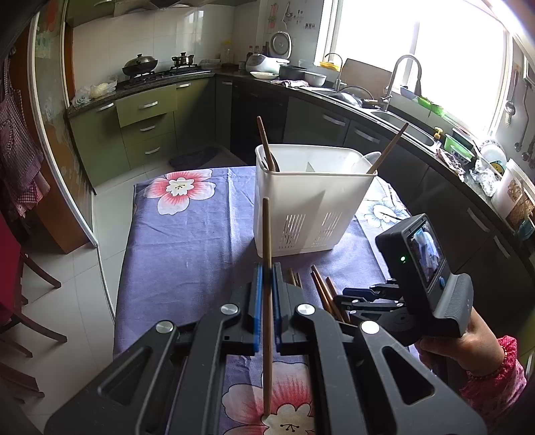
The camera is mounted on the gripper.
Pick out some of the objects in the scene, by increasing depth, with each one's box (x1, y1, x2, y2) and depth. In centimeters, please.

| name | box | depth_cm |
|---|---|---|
| white plastic basket | [253, 144, 377, 257] | 22.5 |
| metal sink | [370, 110, 434, 147] | 86.2 |
| silver faucet | [381, 54, 422, 111] | 90.7 |
| wooden cutting board | [340, 58, 392, 99] | 99.1 |
| metal cooking pot | [122, 54, 158, 77] | 107.4 |
| metal cooking pot | [279, 65, 306, 80] | 115.2 |
| white rice cooker | [246, 54, 289, 75] | 120.4 |

